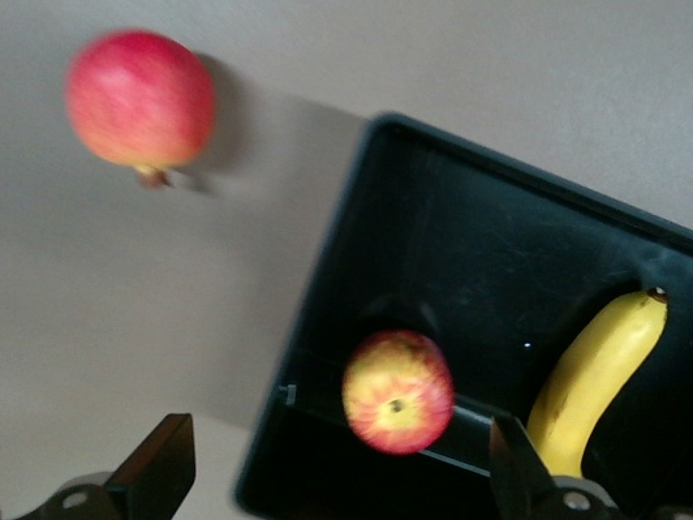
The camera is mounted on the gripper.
[request] What is the direct line distance between the banana seen at x=592, y=377 and the box seen at x=474, y=233? (in inches)
[reply] 4.7 inches
[request] Tell me which of the red pomegranate seen at x=140, y=99 and the apple seen at x=397, y=391 sits nearer to the lens.
[reply] the red pomegranate
[request] What is the depth value of the box seen at x=474, y=233? (in inches)
[reply] 13.3 inches
[request] Can the hand, opened 2 inches, get around the apple seen at x=397, y=391?
[reply] no
